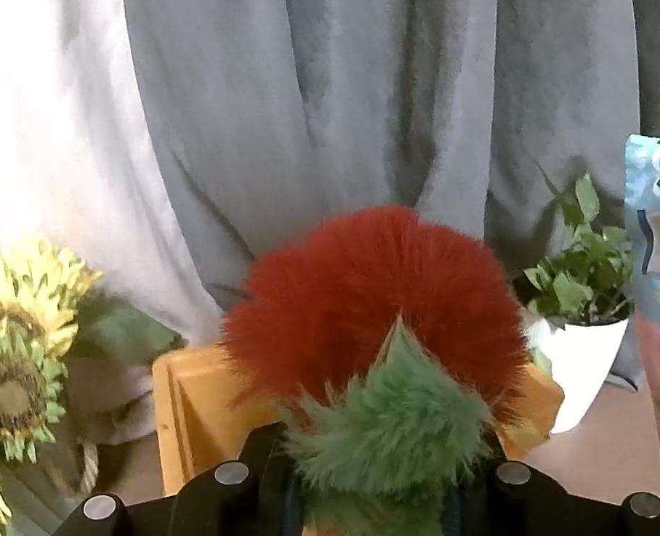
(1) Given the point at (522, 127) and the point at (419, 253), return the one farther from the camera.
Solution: point at (522, 127)
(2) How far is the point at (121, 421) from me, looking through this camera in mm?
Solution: 447
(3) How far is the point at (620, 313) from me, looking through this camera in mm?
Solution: 401
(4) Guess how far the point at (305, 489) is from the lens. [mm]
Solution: 82
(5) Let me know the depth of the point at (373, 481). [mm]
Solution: 74
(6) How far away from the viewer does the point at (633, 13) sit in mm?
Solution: 346
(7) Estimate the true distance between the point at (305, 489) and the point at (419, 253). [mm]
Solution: 57
